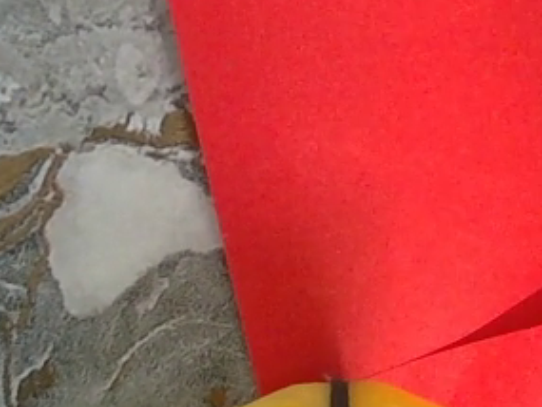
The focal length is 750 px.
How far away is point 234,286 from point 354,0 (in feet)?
0.121

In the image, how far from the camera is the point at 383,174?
0.092 meters

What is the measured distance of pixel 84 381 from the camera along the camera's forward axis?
8.9 cm

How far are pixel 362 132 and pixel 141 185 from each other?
0.027m

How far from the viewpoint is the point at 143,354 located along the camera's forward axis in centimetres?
9.0

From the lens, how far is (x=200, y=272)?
0.295 feet

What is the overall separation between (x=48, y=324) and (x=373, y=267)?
39 millimetres

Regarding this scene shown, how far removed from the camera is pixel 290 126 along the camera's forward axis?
88mm

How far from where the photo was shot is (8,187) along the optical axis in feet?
0.273

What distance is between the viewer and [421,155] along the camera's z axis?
0.305 ft

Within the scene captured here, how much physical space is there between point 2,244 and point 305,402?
3.7 cm

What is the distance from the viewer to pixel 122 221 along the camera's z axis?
87mm

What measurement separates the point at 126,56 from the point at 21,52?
11 mm

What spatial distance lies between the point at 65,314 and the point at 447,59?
0.055 m

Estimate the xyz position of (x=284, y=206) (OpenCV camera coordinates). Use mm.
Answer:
(2, 0, 90)

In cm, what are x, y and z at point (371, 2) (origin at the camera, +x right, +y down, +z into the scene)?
(1.2, -2.4, 8.8)

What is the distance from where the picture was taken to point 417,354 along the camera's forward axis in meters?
0.098

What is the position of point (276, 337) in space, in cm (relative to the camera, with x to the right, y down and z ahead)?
(0.1, 1.6, 9.3)
